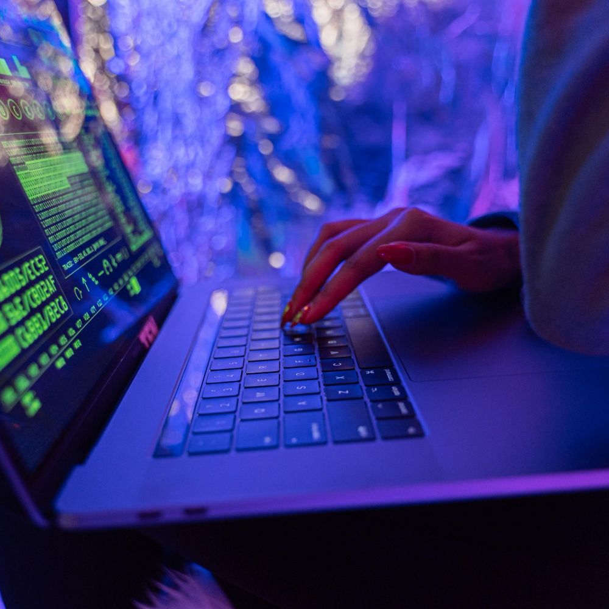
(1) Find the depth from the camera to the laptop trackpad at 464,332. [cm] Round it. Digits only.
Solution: 33
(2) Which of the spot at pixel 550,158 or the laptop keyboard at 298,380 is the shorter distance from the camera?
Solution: spot at pixel 550,158
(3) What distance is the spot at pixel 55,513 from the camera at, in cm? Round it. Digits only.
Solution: 21
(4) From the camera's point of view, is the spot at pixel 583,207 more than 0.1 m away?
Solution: Yes.
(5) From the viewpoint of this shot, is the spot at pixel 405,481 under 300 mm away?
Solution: Yes.
